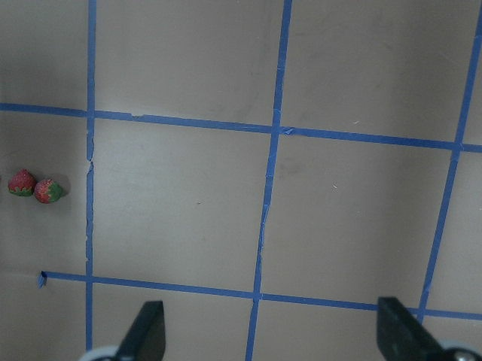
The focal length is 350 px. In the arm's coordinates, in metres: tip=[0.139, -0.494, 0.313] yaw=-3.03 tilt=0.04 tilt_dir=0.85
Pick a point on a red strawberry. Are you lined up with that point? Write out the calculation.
Red strawberry: pixel (22, 183)
Going straight down, the gripper lands at: (260, 193)
Gap right in the image ≈ -0.312 m
Gap up in the image ≈ 0.022 m
Image right, in the arm's axes = (cos(yaw), sin(yaw)) = (cos(-3.03), sin(-3.03)) = (-0.994, -0.111)
Image up, in the arm's axes = (-sin(yaw), cos(yaw)) = (0.111, -0.994)
Move = gap right · image right + gap up · image up = -0.312 · (-0.994, -0.111) + 0.022 · (0.111, -0.994) = (0.313, 0.013) m
New position = tip + move = (0.139, -0.494) + (0.313, 0.013) = (0.452, -0.481) m
Distance to move = √(0.313² + 0.013²) = 0.313 m
Lined up (within 0.02 m)? 0.313 ≥ 0.02, so no
